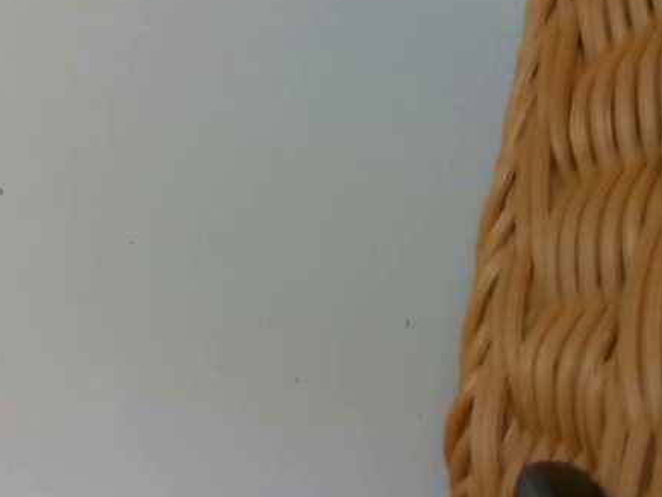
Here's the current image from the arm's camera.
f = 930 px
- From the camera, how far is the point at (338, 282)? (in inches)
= 11
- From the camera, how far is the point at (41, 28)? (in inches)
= 10
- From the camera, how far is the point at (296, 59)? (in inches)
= 11
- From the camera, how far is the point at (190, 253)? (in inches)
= 10
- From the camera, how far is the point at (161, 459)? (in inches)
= 10
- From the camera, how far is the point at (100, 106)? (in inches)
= 10
